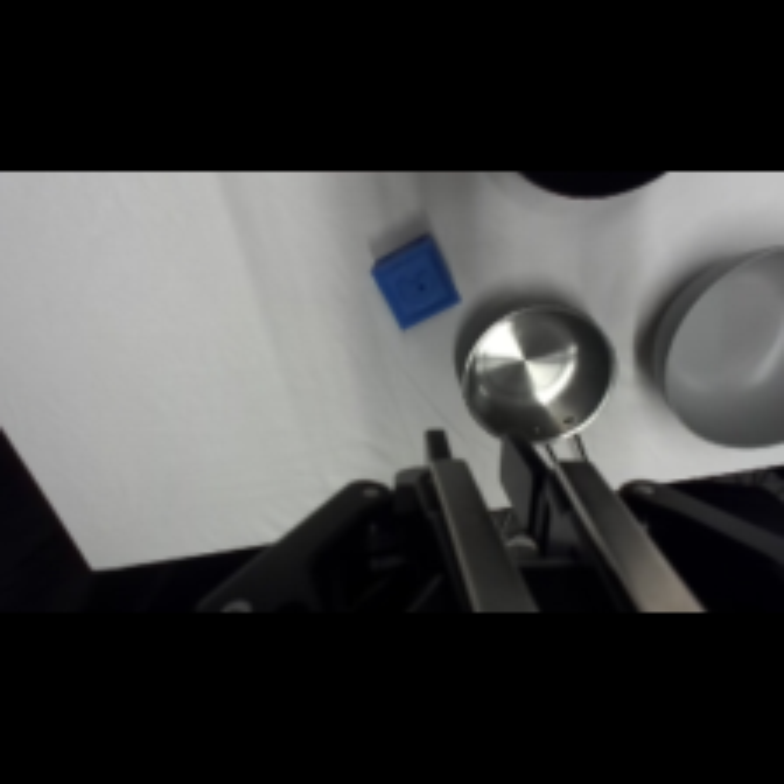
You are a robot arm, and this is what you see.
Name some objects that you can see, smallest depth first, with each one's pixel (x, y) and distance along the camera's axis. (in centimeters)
- blue square box: [414, 278], 34.5 cm
- gray bowl: [719, 348], 40.3 cm
- gray bowl: [537, 376], 42.2 cm
- stainless steel saucepan: [537, 376], 42.2 cm

